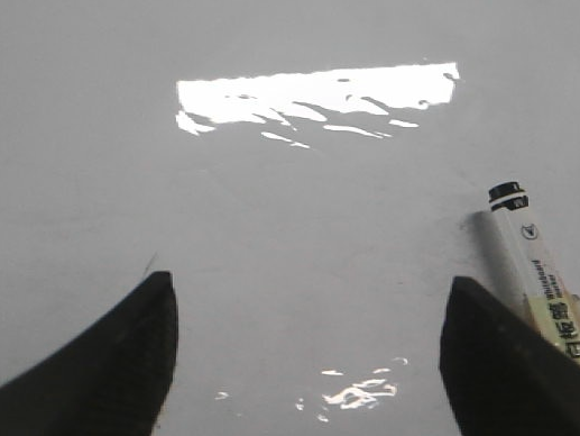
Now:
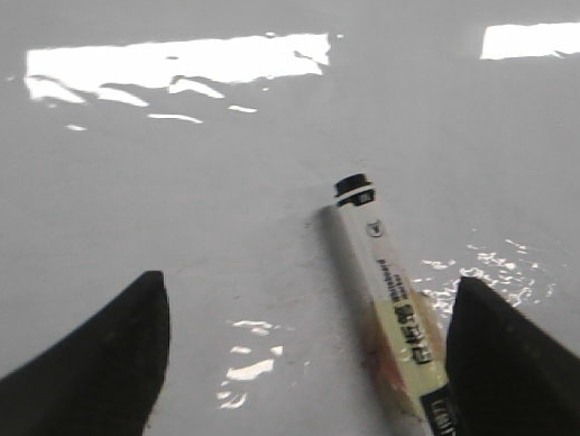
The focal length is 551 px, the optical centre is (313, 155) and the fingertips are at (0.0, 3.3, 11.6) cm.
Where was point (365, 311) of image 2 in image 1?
[517, 309]
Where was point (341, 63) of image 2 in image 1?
[489, 84]
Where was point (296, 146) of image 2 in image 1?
[450, 157]
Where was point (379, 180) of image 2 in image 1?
[530, 190]
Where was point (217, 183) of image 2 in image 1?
[381, 185]
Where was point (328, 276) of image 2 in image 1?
[482, 274]
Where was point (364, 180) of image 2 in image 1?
[517, 187]
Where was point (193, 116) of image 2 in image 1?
[362, 128]
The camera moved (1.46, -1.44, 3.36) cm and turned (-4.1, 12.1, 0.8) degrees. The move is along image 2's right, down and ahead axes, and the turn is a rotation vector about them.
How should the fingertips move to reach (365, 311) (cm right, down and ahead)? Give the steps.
Match in image 1: (517, 309)
Lens distortion: small
With the camera's turn undone = (517, 309) rotated by (4.1, -12.1, -0.8) degrees = (392, 258)
Shift in y = 258 - 311 = -53 px
Pixels from centre = 258 - 155 = 103 px
Depth = (focal length × move down - pixels from centre × move ahead) / shift = (551 × (-1.44) - 103 × 3.36) / (-53) = (-793.44 - 346.08) / (-53) = -1139.52 / (-53) = 21.5 cm
Right of the camera = (x - centre x) × depth / focal length = (365 - 313) × 21.5 / 551 = 2.0 cm
Down from the camera = (y - centre y) × depth / focal length = (311 - 155) × 21.5 / 551 = 6.1 cm
Offset = (right, down, depth) - fingertips = (2.0, 6.1, 21.5) - (0.0, 3.3, 11.6) = (2.0, 2.8, 9.9) cm
Between the fingers? no
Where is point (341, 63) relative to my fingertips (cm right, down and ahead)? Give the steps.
Match in image 1: (489, 84)
Lens distortion: small
With the camera's turn undone = (489, 84) rotated by (4.1, -12.1, -0.8) degrees = (367, 46)
Shift in x = 367 - 341 = 26 px
Pixels from centre = 367 - 313 = 54 px
Depth = (focal length × move right - pixels from centre × move ahead) / shift = (551 × 1.46 - 54 × 3.36) / 26 = (804.46 - 181.44) / 26 = 623.02 / 26 = 24.0 cm
Right of the camera = (x - centre x) × depth / focal length = (341 - 313) × 24.0 / 551 = 1.2 cm
Down from the camera = (y - centre y) × depth / focal length = (63 - 155) × 24.0 / 551 = -4.0 cm
Offset = (right, down, depth) - fingertips = (1.2, -4.0, 24.0) - (0.0, 3.3, 11.6) = (1.2, -7.3, 12.4) cm
Between the fingers? no
